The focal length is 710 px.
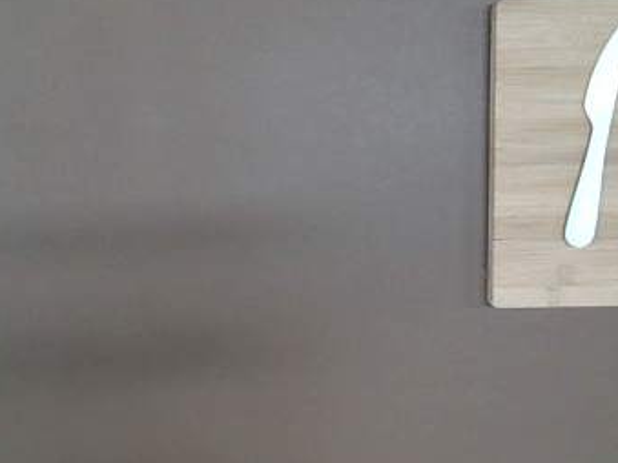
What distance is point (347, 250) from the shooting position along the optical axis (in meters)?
0.572

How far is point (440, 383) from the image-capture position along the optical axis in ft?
1.917

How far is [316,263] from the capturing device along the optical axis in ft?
1.879

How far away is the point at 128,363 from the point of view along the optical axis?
579 mm

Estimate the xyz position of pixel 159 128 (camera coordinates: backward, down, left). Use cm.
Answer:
(-56.0, -8.2, 11.9)

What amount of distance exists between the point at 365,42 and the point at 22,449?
44.2cm

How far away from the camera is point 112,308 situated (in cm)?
57.4

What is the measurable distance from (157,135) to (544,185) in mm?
305

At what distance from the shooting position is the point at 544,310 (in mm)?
579

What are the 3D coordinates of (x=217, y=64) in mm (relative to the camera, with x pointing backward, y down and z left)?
(-555, -131, 72)

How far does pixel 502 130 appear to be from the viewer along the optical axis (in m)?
0.550

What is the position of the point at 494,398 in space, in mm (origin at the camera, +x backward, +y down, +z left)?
(-586, 138, -153)

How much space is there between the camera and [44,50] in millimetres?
552

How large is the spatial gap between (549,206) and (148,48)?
337 mm

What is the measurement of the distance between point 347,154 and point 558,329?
0.734 ft

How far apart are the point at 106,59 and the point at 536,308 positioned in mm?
398

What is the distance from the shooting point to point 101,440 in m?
0.586

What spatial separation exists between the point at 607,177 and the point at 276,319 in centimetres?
28.3
